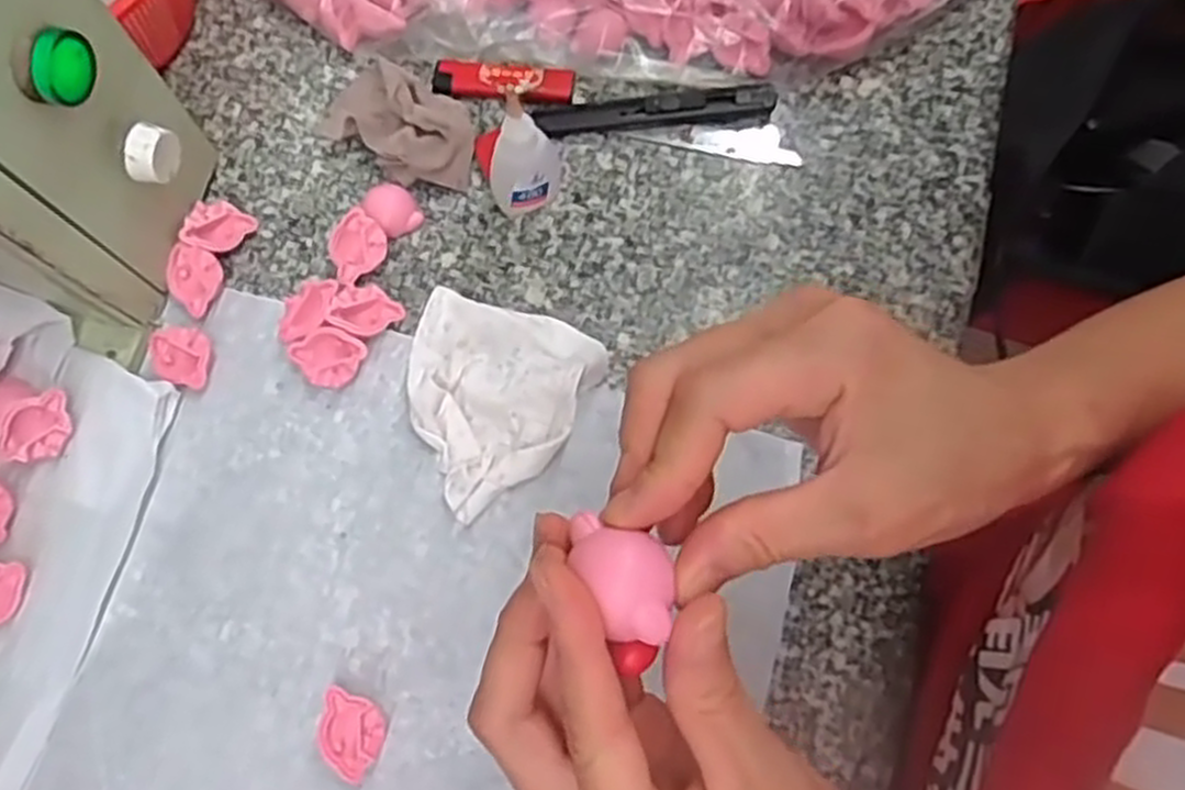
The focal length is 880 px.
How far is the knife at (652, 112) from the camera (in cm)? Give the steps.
Edge pixels: (532, 118), (777, 102)
Actual span across the view ≈ 12.7 cm
Span in pixels = √((777 - 532)² + (118 - 102)²) = 246 px
Depth = focal length × actual span / span in pixels = 880 × 12.7 / 246 = 45.4 cm
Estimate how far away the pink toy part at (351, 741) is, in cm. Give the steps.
Edge pixels: (351, 693), (351, 785)
Actual span across the view ≈ 4.0 cm
Span in pixels = 785 - 693 = 92 px
Depth = focal length × actual span / span in pixels = 880 × 4.0 / 92 = 38.3 cm
